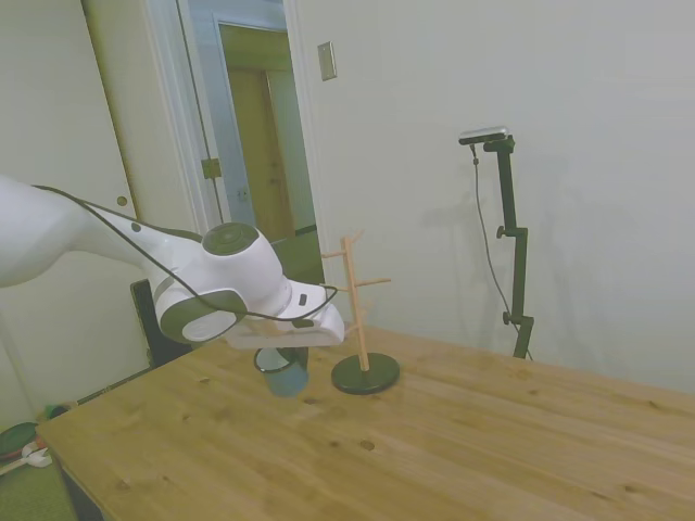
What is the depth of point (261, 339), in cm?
70.6
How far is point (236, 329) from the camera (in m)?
0.689
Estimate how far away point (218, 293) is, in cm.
54.8
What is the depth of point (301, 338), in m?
0.694
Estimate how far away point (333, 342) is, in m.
0.695
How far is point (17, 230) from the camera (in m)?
0.393
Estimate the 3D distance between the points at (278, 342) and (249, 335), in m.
0.049
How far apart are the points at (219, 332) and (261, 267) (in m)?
0.105
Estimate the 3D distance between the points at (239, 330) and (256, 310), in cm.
10.6
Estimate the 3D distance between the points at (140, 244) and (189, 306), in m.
0.125
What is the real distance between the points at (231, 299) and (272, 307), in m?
0.073
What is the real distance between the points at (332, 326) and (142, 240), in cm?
29.9
